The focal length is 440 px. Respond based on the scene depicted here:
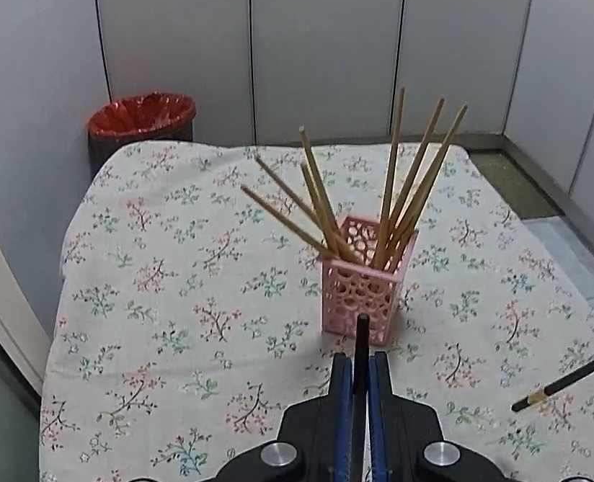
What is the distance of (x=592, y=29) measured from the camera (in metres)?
0.834

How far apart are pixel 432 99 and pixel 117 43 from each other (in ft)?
3.030

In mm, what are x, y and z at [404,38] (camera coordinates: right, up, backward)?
(284, 570, -1124)

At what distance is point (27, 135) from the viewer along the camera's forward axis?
650 millimetres

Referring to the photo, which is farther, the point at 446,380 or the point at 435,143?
the point at 435,143

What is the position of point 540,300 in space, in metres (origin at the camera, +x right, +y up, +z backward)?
(0.287, -0.069, -0.467)

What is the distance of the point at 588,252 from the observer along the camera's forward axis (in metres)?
1.004

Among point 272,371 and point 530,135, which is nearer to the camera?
point 272,371

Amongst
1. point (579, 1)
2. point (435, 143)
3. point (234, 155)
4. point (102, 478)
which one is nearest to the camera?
point (102, 478)

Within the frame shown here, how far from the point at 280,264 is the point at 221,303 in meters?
0.089

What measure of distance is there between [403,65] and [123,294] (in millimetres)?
1016

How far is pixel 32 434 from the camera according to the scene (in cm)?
38.0

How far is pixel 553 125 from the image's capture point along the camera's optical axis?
1.074 m

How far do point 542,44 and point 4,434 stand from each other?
1.429 m

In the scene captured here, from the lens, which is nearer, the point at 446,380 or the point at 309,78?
the point at 446,380

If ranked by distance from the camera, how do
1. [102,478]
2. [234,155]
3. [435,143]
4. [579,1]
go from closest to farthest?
[102,478]
[234,155]
[579,1]
[435,143]

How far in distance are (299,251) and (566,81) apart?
37.22 inches

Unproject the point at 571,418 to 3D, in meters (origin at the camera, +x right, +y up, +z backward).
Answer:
(0.259, -0.172, -0.342)

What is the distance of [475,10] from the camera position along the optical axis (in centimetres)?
107.6

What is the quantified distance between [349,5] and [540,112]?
631 millimetres

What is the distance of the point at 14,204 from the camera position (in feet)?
1.972

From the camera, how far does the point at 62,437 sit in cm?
35.0

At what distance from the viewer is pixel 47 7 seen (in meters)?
0.679
